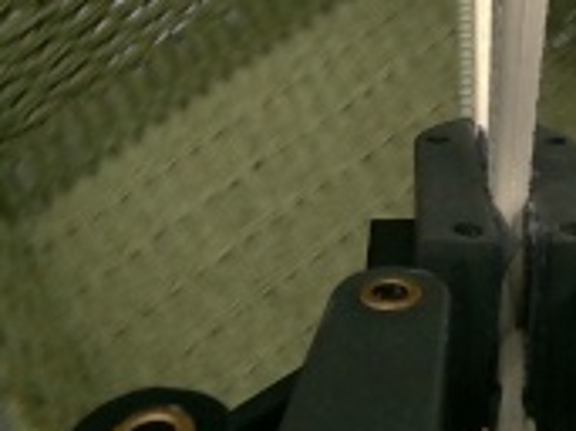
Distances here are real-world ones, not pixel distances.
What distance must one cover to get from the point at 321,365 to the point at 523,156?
1.44 inches

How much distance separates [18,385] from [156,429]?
0.227 m

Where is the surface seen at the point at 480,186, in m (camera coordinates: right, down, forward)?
(0.025, -0.004, 0.093)

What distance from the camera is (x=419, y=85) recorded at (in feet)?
1.096

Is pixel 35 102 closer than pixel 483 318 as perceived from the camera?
No

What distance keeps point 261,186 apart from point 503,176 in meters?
0.257

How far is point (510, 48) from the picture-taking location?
0.077 meters

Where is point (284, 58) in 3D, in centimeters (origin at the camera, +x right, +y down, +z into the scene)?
(-0.1, -7.6, 36.0)

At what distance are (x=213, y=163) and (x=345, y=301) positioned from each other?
280mm

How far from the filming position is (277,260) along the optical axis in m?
0.327

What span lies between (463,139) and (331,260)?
0.682 feet

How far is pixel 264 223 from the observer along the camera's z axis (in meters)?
0.335

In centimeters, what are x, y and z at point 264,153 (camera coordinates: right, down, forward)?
(-0.9, -2.9, 34.6)

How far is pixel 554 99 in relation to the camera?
310 mm

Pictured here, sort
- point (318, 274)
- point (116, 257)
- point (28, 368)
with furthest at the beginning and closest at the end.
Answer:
1. point (116, 257)
2. point (318, 274)
3. point (28, 368)

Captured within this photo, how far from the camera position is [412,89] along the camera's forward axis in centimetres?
33.5

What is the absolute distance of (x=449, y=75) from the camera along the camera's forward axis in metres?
0.332

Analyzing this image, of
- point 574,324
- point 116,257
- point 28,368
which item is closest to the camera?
point 574,324

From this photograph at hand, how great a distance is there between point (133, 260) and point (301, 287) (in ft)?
0.259

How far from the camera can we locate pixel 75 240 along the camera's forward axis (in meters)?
0.359

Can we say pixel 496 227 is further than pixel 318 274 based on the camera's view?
No

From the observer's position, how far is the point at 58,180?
372 mm

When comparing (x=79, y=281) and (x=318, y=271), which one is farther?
(x=79, y=281)
